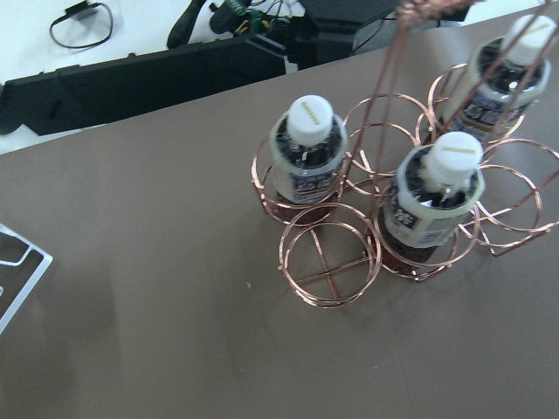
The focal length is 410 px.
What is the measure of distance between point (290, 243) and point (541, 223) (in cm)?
27.2

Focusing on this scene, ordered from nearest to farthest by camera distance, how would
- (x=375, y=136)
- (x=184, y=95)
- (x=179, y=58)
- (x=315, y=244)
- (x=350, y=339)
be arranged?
(x=350, y=339) < (x=315, y=244) < (x=375, y=136) < (x=179, y=58) < (x=184, y=95)

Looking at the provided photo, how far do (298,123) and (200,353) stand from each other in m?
0.271

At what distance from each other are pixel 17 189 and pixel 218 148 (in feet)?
0.861

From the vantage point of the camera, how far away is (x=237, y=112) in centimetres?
51.1

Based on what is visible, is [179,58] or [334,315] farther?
[179,58]

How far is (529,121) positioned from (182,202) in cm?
41.9

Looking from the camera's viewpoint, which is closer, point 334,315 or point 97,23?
point 334,315

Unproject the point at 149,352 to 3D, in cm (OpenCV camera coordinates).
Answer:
(-14.1, 15.2, 44.0)

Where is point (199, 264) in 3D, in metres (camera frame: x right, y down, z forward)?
(-0.091, 0.061, 0.462)

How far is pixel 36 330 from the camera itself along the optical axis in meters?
0.459

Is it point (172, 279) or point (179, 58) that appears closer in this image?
point (172, 279)

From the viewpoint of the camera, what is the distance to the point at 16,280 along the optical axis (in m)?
0.450

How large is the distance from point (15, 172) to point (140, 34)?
32.2 centimetres

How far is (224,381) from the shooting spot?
0.424m

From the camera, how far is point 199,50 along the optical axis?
0.536 metres

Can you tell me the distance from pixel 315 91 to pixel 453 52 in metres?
0.179

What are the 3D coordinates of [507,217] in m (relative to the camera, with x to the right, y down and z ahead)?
(0.248, 0.007, 0.443)

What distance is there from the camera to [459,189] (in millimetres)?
280

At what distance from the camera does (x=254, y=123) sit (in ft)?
1.656

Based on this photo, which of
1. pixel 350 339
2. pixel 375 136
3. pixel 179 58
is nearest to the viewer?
pixel 350 339

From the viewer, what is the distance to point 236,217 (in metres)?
0.473

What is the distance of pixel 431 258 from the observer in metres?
0.437
